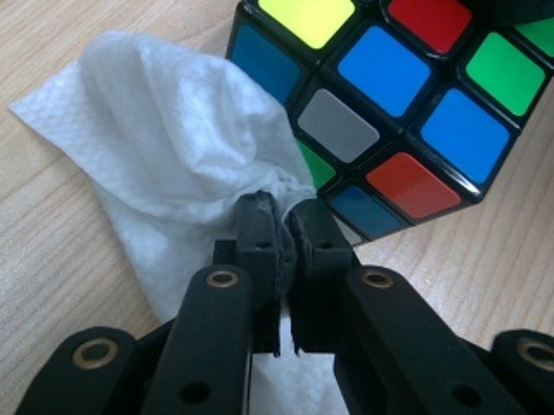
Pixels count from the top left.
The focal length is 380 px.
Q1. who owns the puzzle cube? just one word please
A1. unknown

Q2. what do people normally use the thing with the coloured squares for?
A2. solving it as a puzzle

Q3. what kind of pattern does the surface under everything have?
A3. it has a light wood grain pattern.

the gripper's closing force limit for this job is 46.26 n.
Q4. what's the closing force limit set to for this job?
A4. the closing force limit is 46.26 n.

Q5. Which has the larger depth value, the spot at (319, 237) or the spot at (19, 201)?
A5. spot at (19, 201)

